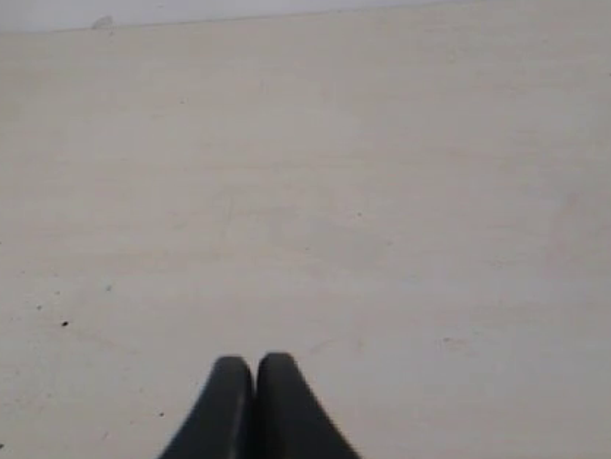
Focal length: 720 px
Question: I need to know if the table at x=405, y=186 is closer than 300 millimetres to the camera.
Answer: no

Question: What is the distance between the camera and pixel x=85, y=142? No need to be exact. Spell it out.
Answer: five hundred eleven millimetres

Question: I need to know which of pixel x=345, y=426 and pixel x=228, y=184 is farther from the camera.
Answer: pixel x=228, y=184

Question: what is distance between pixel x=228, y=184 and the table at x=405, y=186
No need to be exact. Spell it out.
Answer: one hundred eleven millimetres

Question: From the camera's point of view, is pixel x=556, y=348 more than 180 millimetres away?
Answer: yes

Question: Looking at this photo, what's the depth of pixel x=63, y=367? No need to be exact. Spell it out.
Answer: three hundred forty-seven millimetres

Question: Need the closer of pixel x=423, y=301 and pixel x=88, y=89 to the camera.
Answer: pixel x=423, y=301

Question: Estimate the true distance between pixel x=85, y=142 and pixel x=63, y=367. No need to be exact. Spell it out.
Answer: two hundred thirteen millimetres

